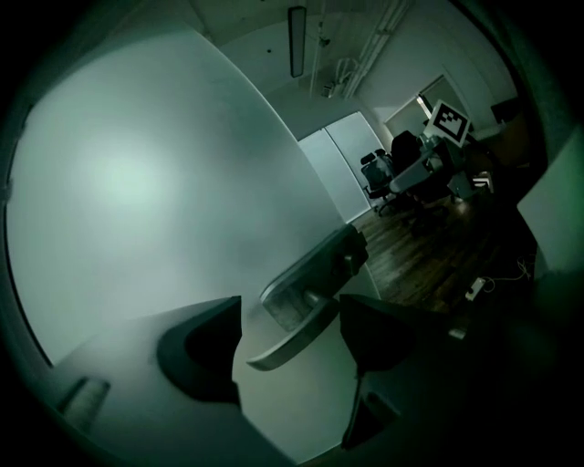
(1) Which one is less deep in the scene, the spot at pixel (261, 243) or the spot at pixel (410, 216)?
(A) the spot at pixel (261, 243)
(B) the spot at pixel (410, 216)
Solution: (A)
(2) Which is the more distant of the spot at pixel (413, 243) and the spot at pixel (345, 167)?
(A) the spot at pixel (345, 167)
(B) the spot at pixel (413, 243)
Solution: (A)
(3) Figure out the depth difference between the spot at pixel (349, 179) and the closer spot at pixel (391, 266)
(A) 0.7 m
(B) 1.5 m
(C) 0.3 m
(D) 0.2 m
Solution: (B)
(4) What depth does the camera see the spot at pixel (393, 252) at?
(A) 2.4 m
(B) 1.4 m
(C) 0.5 m
(D) 0.8 m
Solution: (B)
